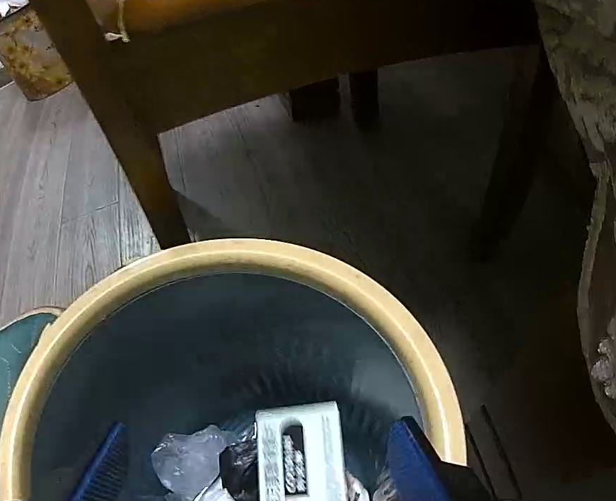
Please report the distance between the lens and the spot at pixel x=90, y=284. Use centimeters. 59.2 cm
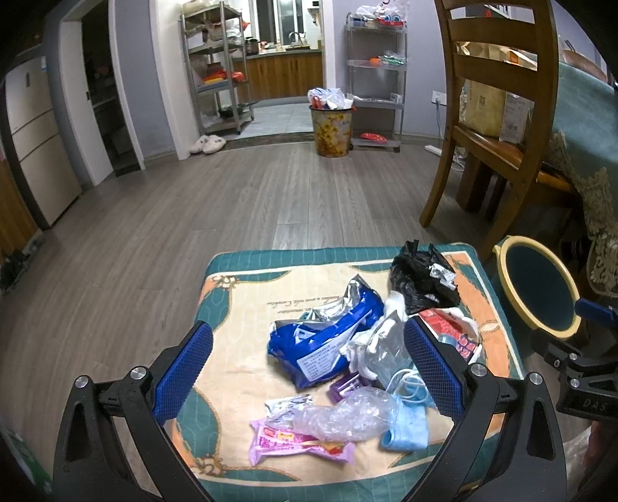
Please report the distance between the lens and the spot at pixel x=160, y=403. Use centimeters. 5.5 cm
